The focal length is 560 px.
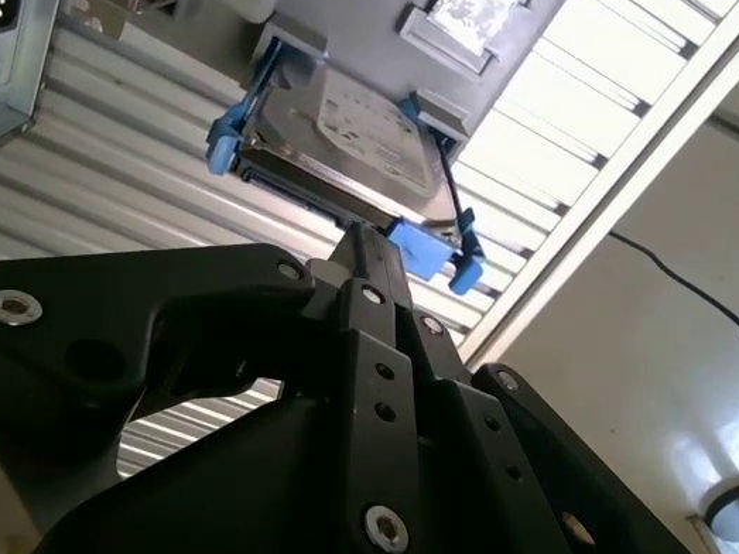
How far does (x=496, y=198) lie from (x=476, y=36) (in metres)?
0.114

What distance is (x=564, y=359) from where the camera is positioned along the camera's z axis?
156.7cm

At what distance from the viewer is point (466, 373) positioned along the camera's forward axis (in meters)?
0.112

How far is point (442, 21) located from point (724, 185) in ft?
4.087

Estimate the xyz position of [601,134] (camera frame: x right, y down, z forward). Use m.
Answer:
(0.149, -0.092, 0.364)

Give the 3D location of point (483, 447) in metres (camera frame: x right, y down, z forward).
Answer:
(0.017, 0.025, 0.083)

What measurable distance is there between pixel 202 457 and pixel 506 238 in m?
0.361

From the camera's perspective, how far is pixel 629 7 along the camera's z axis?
323 millimetres

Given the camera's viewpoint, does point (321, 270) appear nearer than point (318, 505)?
No

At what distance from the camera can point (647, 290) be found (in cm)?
144.8

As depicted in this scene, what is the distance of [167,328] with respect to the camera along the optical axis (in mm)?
86

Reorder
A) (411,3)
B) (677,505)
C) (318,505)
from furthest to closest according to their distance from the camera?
(677,505) > (411,3) > (318,505)

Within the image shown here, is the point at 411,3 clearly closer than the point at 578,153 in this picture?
Yes

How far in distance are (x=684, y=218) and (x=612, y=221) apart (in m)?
1.102

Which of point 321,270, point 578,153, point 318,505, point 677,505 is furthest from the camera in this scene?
point 677,505

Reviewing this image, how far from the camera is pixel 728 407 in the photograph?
5.571ft

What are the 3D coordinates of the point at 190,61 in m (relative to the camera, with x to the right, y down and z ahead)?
(-0.108, -0.130, 0.329)

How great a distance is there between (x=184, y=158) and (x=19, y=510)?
33.0cm

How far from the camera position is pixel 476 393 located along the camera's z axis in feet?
0.322

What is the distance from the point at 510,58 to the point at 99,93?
0.823 feet

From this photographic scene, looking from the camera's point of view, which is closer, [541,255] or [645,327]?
[541,255]

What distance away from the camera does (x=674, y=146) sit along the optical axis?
0.367m

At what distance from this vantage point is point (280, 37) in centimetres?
28.4
